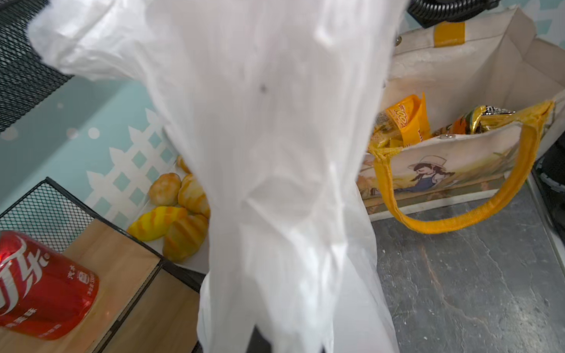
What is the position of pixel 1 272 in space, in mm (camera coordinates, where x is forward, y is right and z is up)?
(223, -230, -72)

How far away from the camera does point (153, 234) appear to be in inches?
21.18

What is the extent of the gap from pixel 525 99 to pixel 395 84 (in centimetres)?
16.2

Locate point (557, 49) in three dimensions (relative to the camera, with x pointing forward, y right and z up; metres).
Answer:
(0.270, 0.306, 0.132)

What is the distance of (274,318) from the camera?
7.5 cm

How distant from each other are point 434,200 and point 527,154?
0.172m

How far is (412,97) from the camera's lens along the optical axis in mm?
400

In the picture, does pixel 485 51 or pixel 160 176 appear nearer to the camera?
pixel 485 51

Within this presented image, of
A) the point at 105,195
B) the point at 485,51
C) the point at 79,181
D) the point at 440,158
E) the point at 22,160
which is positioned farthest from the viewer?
the point at 105,195

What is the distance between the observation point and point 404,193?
0.406m

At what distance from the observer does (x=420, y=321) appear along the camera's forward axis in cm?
35.6

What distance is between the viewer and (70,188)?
47.4cm

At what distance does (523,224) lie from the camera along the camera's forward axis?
0.390 m

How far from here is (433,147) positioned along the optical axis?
293 mm

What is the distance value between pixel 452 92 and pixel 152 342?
23.47 inches

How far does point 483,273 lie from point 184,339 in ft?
1.441

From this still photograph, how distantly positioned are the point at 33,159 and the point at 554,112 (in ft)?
2.414

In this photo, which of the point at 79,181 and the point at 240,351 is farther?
the point at 79,181

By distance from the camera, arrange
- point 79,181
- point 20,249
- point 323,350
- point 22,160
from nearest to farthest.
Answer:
point 323,350 → point 20,249 → point 22,160 → point 79,181

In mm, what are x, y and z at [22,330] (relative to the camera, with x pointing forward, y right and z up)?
(255, -238, -130)

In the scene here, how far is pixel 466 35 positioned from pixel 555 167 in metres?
0.229

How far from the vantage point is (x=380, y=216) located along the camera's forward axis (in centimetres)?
45.0
